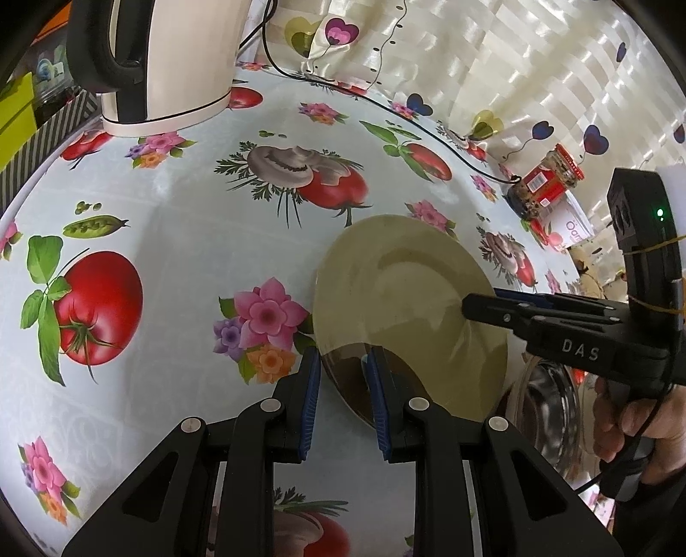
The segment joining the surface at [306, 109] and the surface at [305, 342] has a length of 253mm.
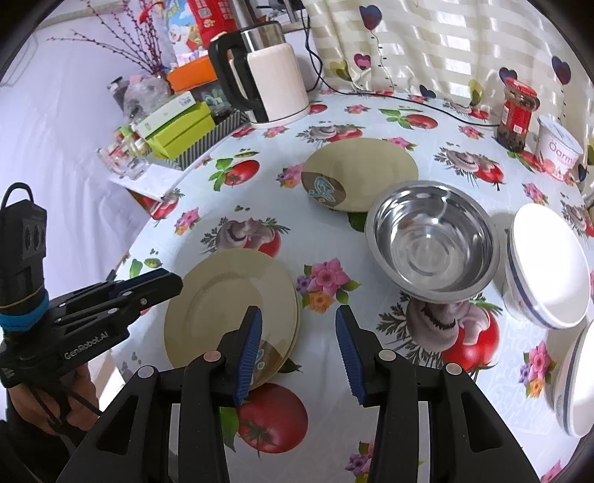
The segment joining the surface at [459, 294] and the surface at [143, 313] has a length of 356mm.
